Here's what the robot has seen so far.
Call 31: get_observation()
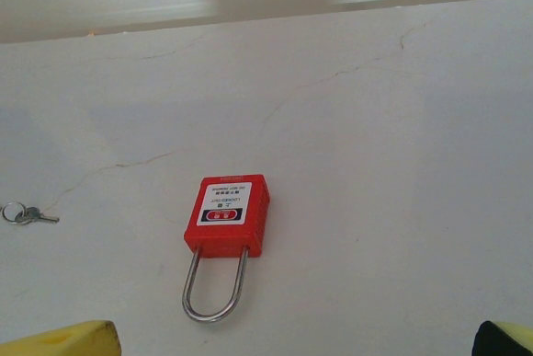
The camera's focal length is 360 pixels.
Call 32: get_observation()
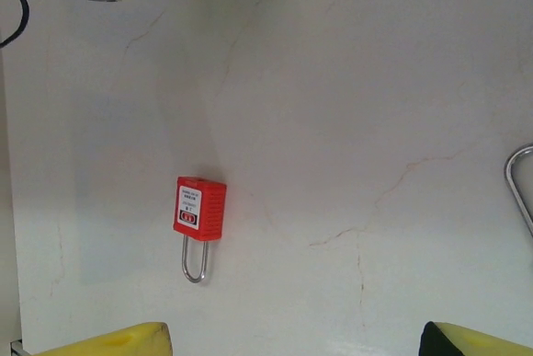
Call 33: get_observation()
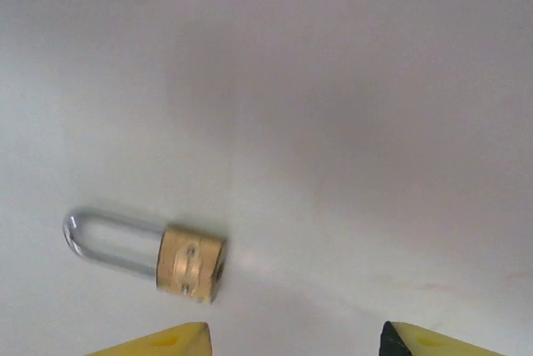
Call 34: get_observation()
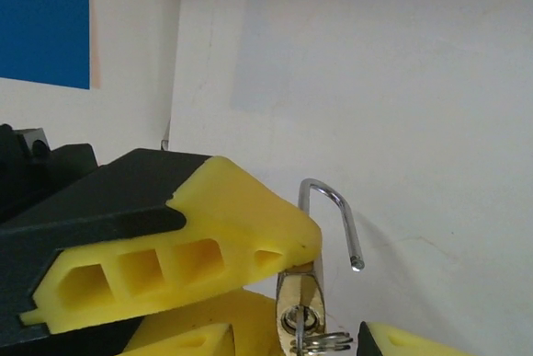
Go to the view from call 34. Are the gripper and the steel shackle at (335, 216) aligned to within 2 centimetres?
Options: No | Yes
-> No
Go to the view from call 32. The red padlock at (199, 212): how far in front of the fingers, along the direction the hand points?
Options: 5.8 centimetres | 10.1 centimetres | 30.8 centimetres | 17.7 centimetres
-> 17.7 centimetres
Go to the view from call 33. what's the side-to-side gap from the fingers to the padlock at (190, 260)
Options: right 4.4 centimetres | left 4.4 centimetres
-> left 4.4 centimetres
